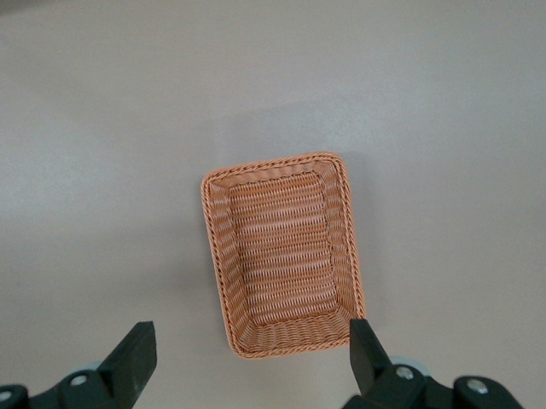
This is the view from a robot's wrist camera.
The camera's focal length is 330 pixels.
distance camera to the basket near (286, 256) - 0.615 metres
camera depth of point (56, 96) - 0.595 metres
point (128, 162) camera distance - 0.605 metres
